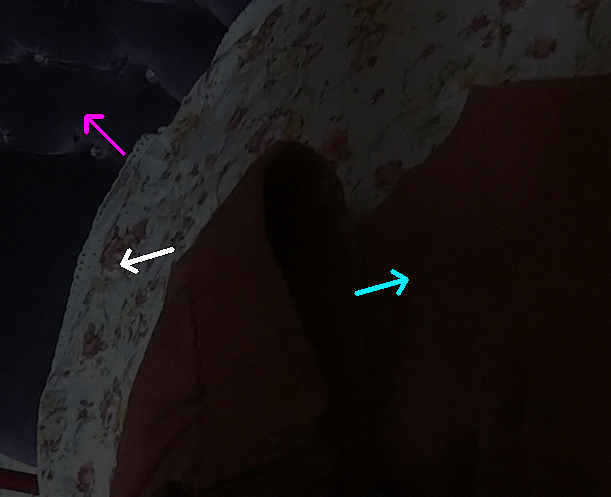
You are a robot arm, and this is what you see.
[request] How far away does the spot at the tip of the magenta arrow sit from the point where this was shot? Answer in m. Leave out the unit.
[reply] 0.616
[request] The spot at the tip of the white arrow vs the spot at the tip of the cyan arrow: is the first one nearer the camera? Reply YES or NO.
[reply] NO
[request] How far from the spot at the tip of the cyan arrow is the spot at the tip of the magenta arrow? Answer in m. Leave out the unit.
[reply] 0.539
